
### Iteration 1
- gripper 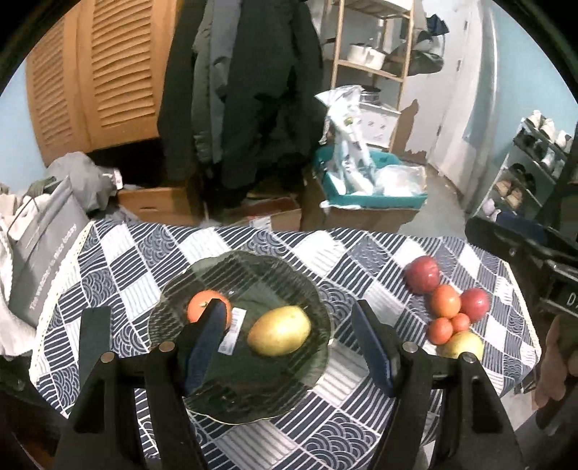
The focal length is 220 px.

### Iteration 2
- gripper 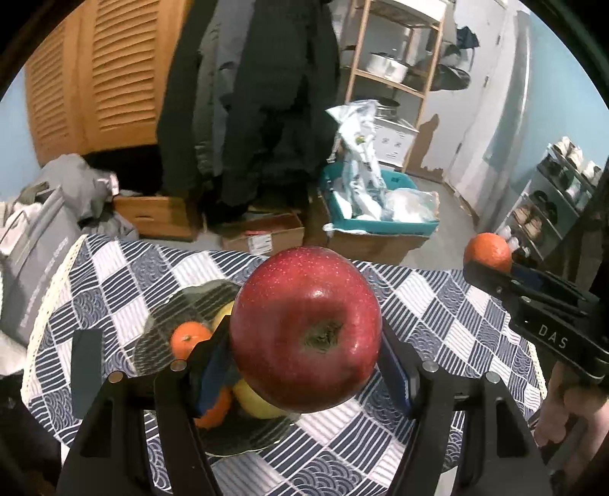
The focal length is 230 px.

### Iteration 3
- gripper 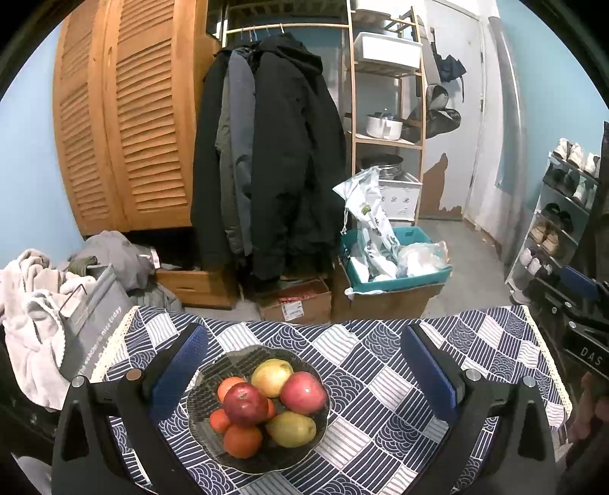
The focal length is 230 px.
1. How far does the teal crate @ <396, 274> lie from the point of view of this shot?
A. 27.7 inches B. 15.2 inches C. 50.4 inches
A
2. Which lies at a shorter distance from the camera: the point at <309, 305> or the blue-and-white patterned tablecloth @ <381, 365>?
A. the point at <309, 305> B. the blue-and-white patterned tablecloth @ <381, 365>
B
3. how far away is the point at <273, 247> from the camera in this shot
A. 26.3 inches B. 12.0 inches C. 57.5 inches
A
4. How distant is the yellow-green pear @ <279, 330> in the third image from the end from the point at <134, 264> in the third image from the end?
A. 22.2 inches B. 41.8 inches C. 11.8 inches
C
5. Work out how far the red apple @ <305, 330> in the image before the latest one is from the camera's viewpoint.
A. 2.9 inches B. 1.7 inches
A
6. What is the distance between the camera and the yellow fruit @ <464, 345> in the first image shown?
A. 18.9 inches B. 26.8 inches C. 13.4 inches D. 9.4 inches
D
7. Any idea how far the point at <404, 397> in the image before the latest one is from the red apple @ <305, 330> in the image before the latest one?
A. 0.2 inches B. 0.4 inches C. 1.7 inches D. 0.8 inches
C
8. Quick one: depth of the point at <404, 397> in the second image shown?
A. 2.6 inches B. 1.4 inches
A
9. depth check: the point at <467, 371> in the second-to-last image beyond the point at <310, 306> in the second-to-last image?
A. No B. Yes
B
